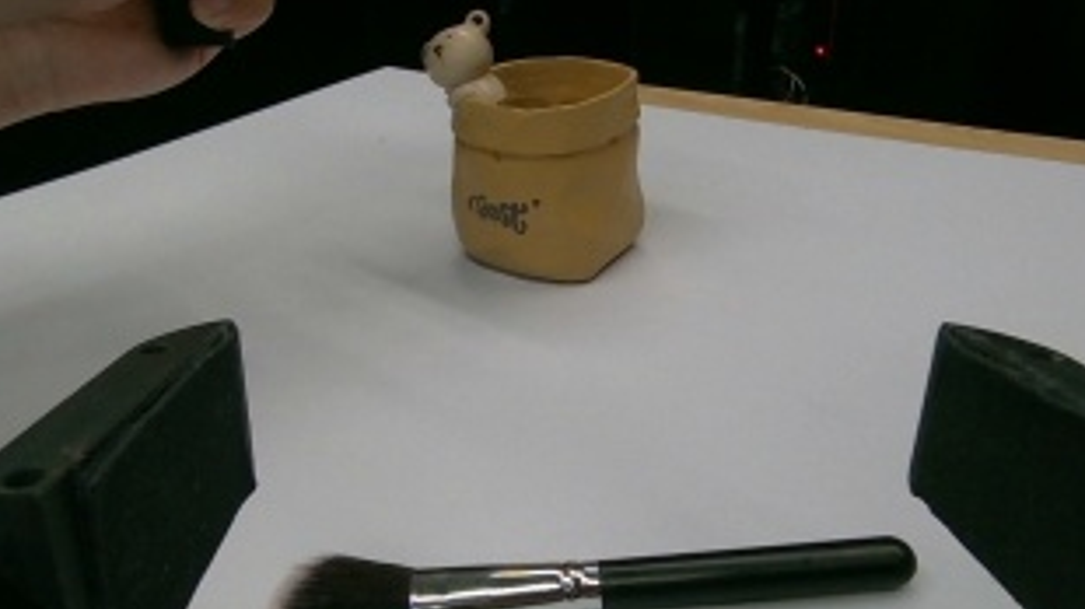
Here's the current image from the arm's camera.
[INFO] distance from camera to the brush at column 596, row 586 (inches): 7.1
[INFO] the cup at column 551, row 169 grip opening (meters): 0.076
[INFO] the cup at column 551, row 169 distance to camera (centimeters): 29.6
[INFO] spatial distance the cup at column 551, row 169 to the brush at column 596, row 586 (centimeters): 16.9
